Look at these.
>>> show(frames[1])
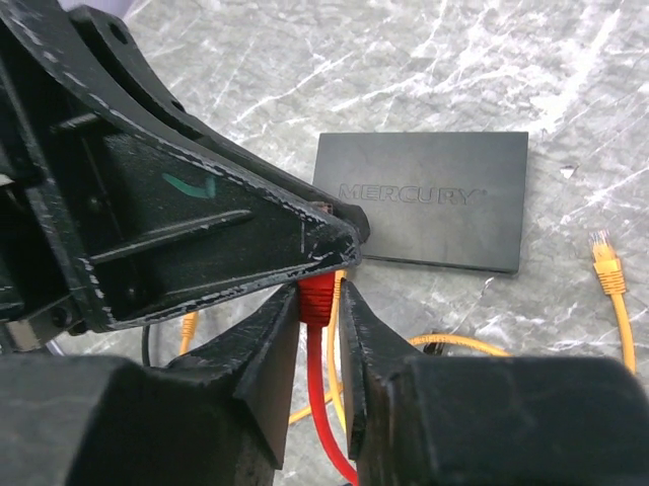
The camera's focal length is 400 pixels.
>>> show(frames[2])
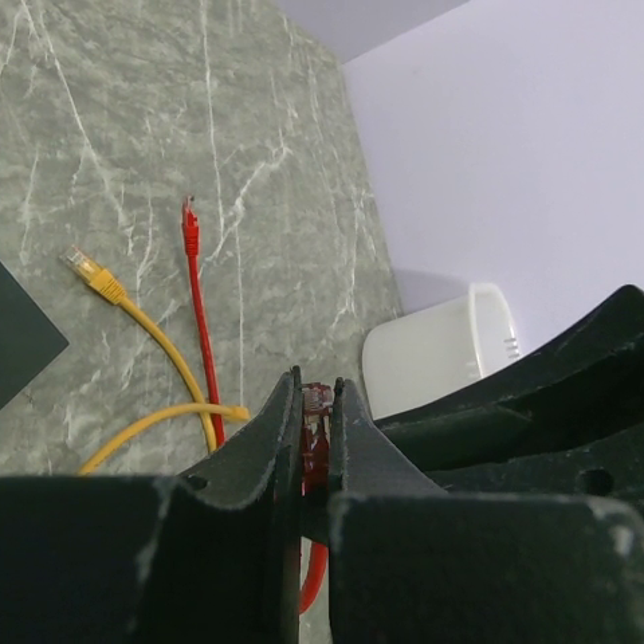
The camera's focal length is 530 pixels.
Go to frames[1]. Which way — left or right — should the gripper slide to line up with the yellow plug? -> Right
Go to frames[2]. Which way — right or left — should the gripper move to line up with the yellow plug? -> Left
